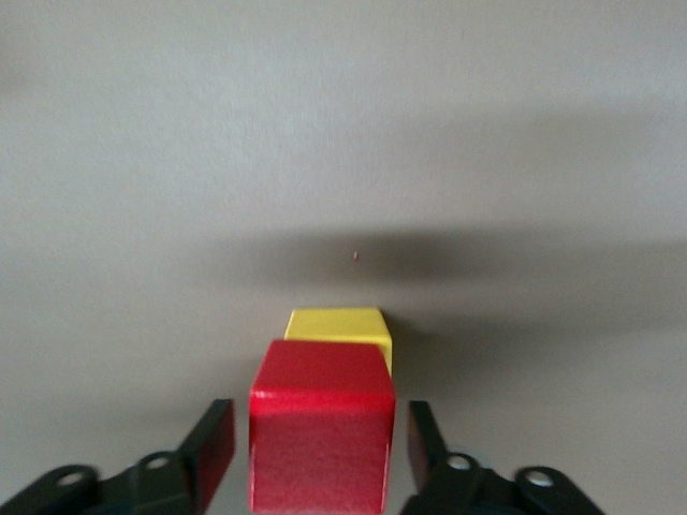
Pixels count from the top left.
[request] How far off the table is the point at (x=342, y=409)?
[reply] 105mm
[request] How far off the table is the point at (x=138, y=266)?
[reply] 0mm
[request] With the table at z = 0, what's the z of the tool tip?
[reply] 82mm
